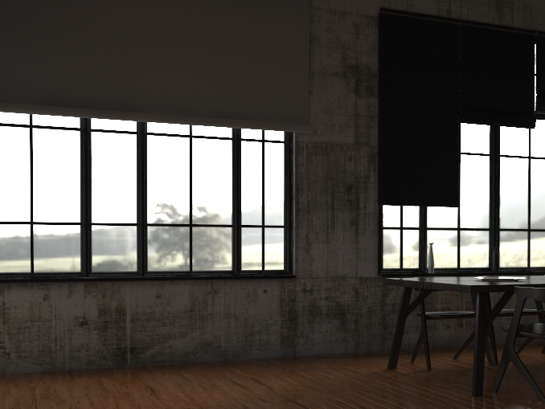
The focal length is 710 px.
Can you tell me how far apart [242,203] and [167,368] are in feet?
7.01

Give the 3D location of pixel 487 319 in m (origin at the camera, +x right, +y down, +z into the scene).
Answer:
(1.97, 1.05, 6.35)

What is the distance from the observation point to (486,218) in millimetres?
9773

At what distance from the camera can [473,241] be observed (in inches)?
382

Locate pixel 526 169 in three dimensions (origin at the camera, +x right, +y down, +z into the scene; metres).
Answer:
(3.62, -0.50, 10.04)

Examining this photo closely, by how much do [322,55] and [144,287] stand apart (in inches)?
141

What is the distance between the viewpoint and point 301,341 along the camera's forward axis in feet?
28.4

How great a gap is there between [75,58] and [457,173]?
5.01 meters

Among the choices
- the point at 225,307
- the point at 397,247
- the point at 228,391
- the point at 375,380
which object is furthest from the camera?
the point at 397,247

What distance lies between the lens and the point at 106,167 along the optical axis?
320 inches

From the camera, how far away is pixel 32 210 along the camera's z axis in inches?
309

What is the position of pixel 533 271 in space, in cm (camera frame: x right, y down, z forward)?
(368, 94, 981)

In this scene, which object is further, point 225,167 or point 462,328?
point 462,328

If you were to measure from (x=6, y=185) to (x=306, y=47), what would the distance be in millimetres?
3816

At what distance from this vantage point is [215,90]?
8.46 metres

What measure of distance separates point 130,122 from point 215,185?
46.8 inches

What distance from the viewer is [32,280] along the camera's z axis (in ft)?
25.1

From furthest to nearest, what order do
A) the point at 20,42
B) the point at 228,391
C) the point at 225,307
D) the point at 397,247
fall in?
the point at 397,247
the point at 225,307
the point at 20,42
the point at 228,391

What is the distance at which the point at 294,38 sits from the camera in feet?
28.9

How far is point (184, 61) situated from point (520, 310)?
465cm

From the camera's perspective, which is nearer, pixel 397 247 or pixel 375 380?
pixel 375 380

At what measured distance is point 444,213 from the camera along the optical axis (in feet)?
31.3

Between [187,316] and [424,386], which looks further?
[187,316]
